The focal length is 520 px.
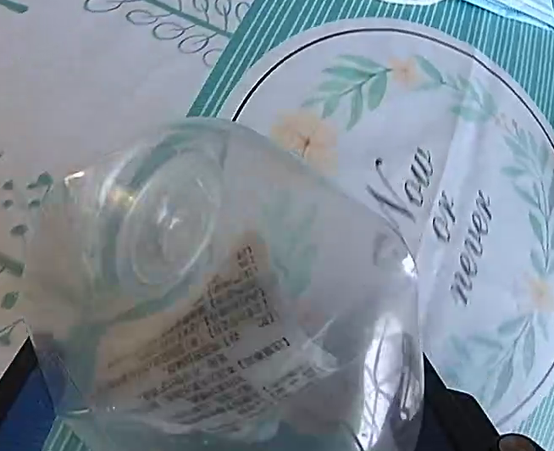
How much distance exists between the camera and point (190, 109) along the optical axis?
20.5 centimetres

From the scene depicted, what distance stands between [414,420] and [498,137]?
0.628 ft

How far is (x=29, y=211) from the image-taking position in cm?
18.0

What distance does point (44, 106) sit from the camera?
18.9cm

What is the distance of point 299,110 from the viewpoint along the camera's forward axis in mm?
217

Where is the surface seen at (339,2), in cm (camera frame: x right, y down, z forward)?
(3.2, -10.7, 23.6)

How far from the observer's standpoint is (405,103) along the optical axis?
23.2 centimetres

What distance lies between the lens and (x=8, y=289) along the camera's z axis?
172 millimetres

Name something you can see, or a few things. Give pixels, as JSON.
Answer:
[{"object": "crushed clear plastic bottle", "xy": [234, 338]}]

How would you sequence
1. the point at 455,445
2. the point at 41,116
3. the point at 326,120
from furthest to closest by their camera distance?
the point at 326,120
the point at 41,116
the point at 455,445

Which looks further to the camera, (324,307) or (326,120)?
(326,120)

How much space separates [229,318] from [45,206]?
0.412ft

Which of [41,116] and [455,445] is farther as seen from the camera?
[41,116]

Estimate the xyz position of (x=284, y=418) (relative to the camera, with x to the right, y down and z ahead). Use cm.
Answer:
(0.2, 3.3, 8.6)

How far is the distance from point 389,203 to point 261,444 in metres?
0.149

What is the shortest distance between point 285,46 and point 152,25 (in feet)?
0.194

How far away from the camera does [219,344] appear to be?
8.6 cm

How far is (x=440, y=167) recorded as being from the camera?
230mm
